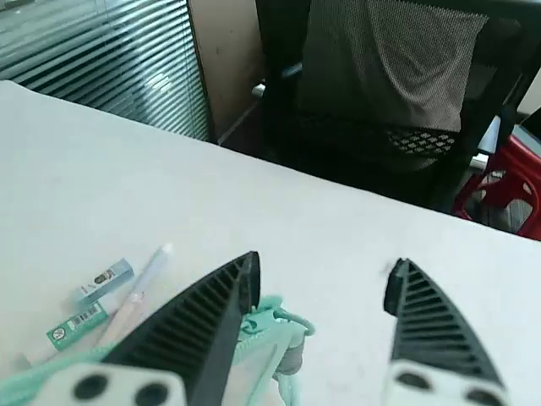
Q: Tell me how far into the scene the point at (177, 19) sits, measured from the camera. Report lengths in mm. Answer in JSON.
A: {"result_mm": 1138}
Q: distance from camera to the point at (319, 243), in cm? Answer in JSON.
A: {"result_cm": 45.6}
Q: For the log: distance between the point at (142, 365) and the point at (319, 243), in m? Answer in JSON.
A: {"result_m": 0.382}
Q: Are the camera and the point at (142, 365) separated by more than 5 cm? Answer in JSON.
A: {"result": true}
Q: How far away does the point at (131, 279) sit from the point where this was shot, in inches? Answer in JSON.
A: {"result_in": 15.8}
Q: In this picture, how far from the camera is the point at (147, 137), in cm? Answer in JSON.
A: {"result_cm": 57.9}
